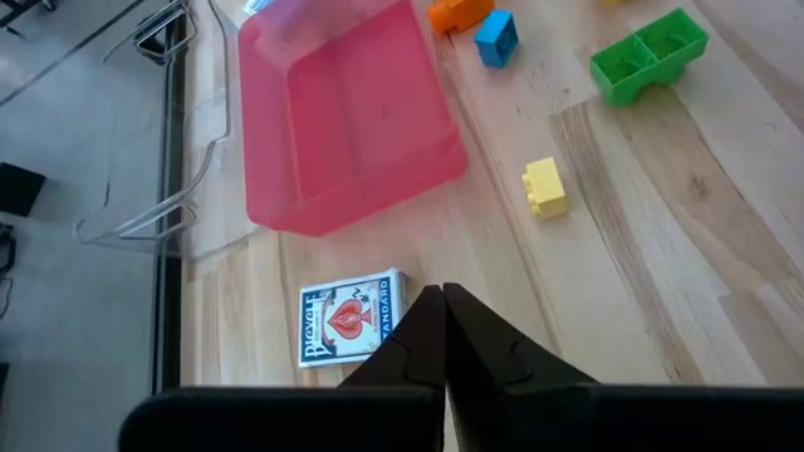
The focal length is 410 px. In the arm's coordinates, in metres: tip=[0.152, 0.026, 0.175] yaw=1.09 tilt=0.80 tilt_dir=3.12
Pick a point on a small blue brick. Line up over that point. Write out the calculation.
Small blue brick: at (495, 38)
Where the gripper would land: (540, 347)
Gap right in the image: about -0.004 m
Gap up in the image: about 0.241 m
Image right, in the arm's axes = (cos(yaw), sin(yaw)) = (cos(1.09), sin(1.09)) = (0.462, 0.887)
Image up, in the arm's axes = (-sin(yaw), cos(yaw)) = (-0.887, 0.462)
Move = gap right * image right + gap up * image up = -0.004 * (0.462, 0.887) + 0.241 * (-0.887, 0.462) = (-0.216, 0.108) m
New position = tip + move = (0.152, 0.026) + (-0.216, 0.108) = (-0.064, 0.134) m
Distance to move = sqrt((-0.216)^2 + 0.108^2) = 0.241 m
Lined up already (within 0.02 m)? 0.241 >= 0.02, so no
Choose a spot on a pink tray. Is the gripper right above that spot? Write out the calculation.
Pink tray: at (353, 143)
Where the gripper would land: (540, 347)
Gap right in the image: about -0.156 m
Gap up in the image: about 0.198 m
Image right, in the arm's axes = (cos(yaw), sin(yaw)) = (cos(1.09), sin(1.09)) = (0.462, 0.887)
Image up, in the arm's axes = (-sin(yaw), cos(yaw)) = (-0.887, 0.462)
Move = gap right * image right + gap up * image up = -0.156 * (0.462, 0.887) + 0.198 * (-0.887, 0.462) = (-0.248, -0.047) m
New position = tip + move = (0.152, 0.026) + (-0.248, -0.047) = (-0.096, -0.021) m
Distance to move = sqrt((-0.248)^2 + (-0.047)^2) = 0.252 m
Lined up (within 0.02 m)? 0.252 >= 0.02, so no
